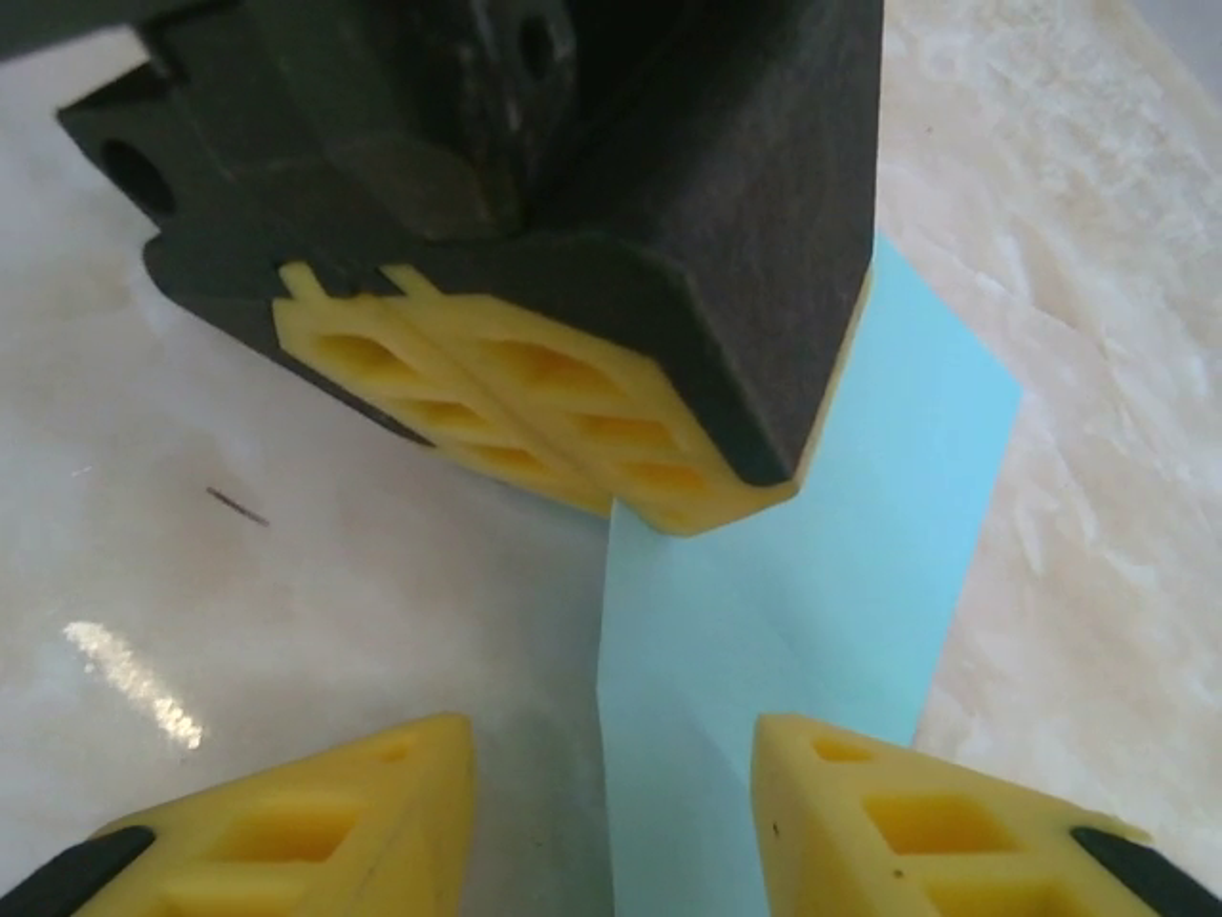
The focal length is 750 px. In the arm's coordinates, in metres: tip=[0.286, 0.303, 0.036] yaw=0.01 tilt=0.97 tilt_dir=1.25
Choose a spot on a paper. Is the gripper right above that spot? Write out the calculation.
Paper: at (821, 575)
Going straight down, the gripper lands at: (537, 764)
Error right in the picture ≈ 0.060 m
Error up in the picture ≈ 0.038 m
Picture right, in the arm's axes = (cos(yaw), sin(yaw)) = (cos(0.01), sin(0.01)) = (1.000, 0.010)
Picture up, in the arm's axes = (-sin(yaw), cos(yaw)) = (-0.010, 1.000)
Move = error right · picture right + error up · picture up = 0.060 · (1.000, 0.010) + 0.038 · (-0.010, 1.000) = (0.060, 0.039) m
Goal = tip + move = (0.286, 0.303) + (0.060, 0.039) = (0.346, 0.342) m
Distance to move = √(0.060² + 0.039²) = 0.072 m
Lined up (within 0.02 m)? 0.072 ≥ 0.02, so no
